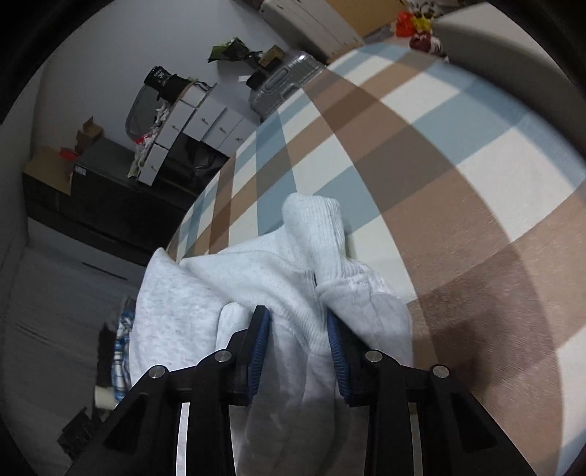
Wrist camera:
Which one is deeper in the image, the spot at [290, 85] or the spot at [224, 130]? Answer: The spot at [224, 130]
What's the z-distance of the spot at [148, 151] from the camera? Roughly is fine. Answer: Approximately 1.3 m
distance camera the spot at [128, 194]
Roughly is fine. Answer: Approximately 1.5 m
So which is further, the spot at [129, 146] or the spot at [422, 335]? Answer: The spot at [129, 146]
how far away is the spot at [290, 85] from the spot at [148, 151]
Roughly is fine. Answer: Approximately 1.2 m
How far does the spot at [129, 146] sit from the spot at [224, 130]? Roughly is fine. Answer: Approximately 1.2 m
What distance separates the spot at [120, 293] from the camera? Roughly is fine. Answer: Approximately 2.5 m
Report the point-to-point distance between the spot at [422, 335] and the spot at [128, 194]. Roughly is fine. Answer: Approximately 2.2 m
